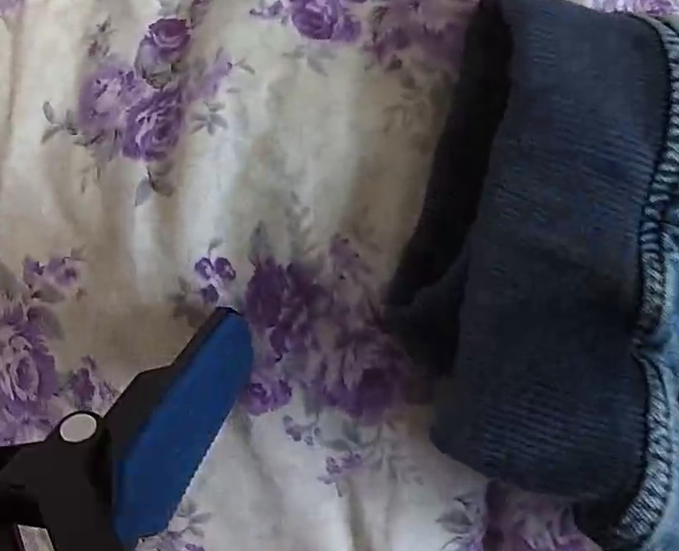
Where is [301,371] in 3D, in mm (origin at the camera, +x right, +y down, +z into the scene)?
(-9, 22, 123)

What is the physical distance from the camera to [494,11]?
4.77 inches

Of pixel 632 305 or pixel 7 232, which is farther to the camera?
pixel 7 232

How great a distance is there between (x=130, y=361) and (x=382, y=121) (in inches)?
3.32

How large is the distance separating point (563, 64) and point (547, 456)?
0.083 m

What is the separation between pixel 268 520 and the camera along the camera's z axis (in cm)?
12.1

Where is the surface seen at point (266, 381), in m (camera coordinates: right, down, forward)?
(-0.017, 0.024, 0.123)

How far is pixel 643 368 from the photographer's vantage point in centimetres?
10.1

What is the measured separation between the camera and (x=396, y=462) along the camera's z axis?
124 mm

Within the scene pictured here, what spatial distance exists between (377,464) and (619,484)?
0.054 metres

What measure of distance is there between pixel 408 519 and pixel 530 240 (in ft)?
0.241

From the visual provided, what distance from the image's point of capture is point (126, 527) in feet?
0.218

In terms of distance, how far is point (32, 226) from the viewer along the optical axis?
12.7 centimetres

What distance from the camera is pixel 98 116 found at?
0.424 feet

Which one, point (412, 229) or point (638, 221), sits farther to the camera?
point (412, 229)

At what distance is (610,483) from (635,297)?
4.0 cm

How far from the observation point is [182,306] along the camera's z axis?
0.123 metres

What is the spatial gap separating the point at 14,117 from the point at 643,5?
20.6 centimetres

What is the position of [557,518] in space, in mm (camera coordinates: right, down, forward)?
(53, 69, 129)

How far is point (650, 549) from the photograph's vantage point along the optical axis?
0.089 meters

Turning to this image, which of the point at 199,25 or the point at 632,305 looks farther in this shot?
the point at 199,25
